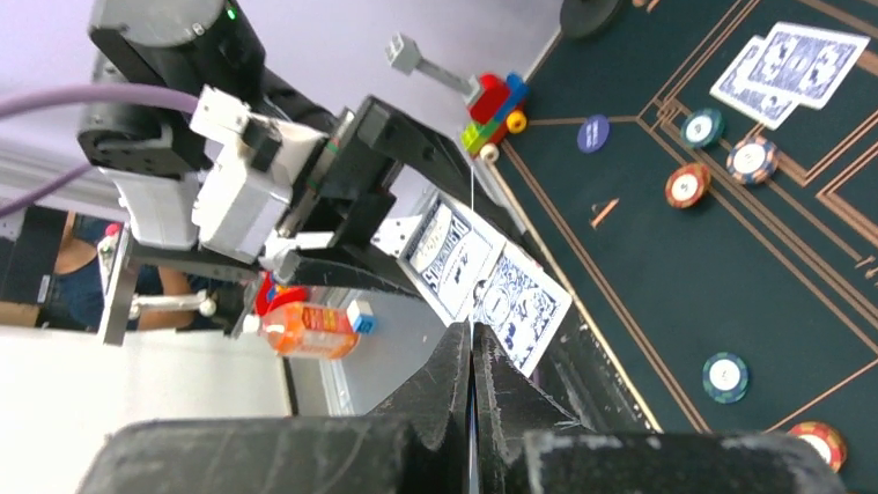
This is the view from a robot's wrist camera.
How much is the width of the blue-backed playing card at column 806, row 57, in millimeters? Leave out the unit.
83
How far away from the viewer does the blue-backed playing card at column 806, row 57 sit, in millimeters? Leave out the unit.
459
